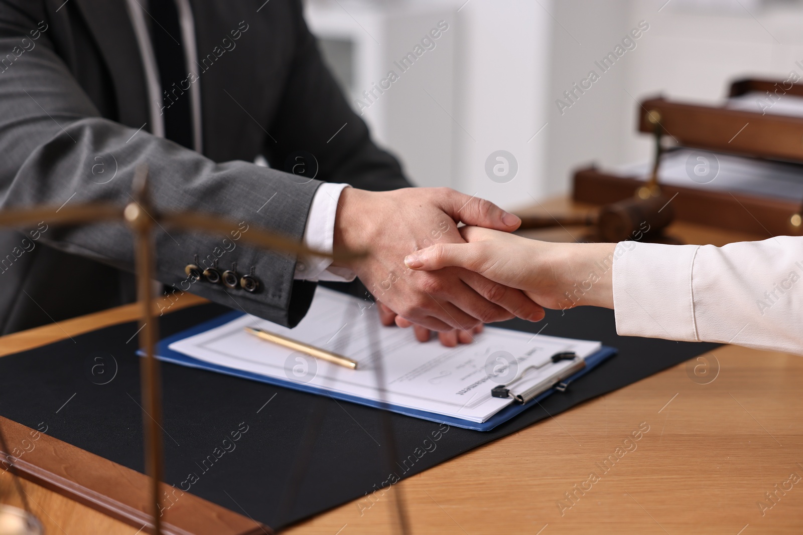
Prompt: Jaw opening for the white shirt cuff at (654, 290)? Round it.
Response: It's about 0.06 m across.

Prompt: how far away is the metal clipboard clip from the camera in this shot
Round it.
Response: That's 0.92 m.

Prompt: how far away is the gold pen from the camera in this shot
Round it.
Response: It's 0.97 m away.

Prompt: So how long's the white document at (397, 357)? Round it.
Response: Around 0.35 m long.

